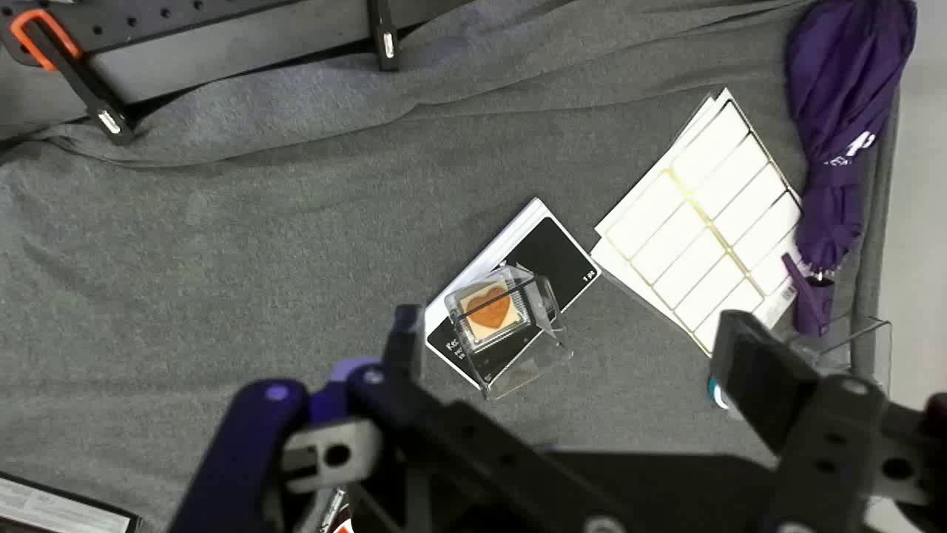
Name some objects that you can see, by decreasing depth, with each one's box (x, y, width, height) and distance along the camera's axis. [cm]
1. black and white card: [425, 198, 175, 188]; 59.8 cm
2. purple folded umbrella: [787, 0, 130, 272]; 59.6 cm
3. clear plastic box: [445, 266, 128, 133]; 56.7 cm
4. wooden heart stamp: [461, 284, 57, 56]; 56.3 cm
5. black clamp: [368, 0, 32, 71]; 45.4 cm
6. black clamp: [10, 9, 124, 136]; 39.8 cm

